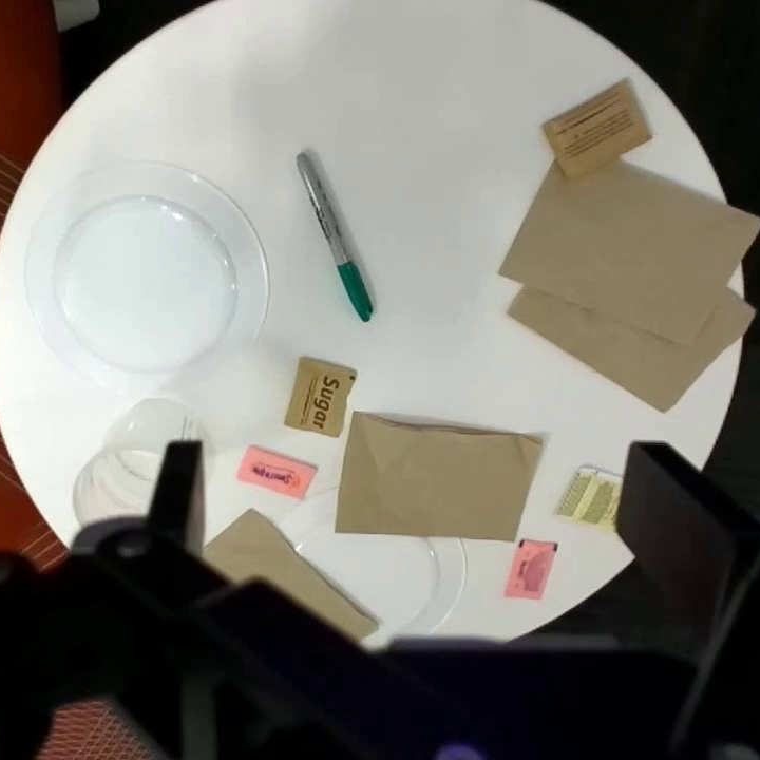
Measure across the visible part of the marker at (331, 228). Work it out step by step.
True size ≈ 13.4 cm
Endpoints: (300, 154), (369, 320)
Apparent size = √((369 - 300)² + (320 - 154)²) = 180 px
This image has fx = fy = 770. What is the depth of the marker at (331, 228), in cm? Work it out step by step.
Distance = focal length · true size / apparent size = 770 · 13.4 / 180 = 57.3 cm
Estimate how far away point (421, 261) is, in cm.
59.1
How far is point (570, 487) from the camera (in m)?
0.66
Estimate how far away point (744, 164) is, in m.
1.25
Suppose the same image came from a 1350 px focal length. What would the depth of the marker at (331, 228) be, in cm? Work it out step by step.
Distance = focal length · true size / apparent size = 1350 · 13.4 / 180 = 100.5 cm
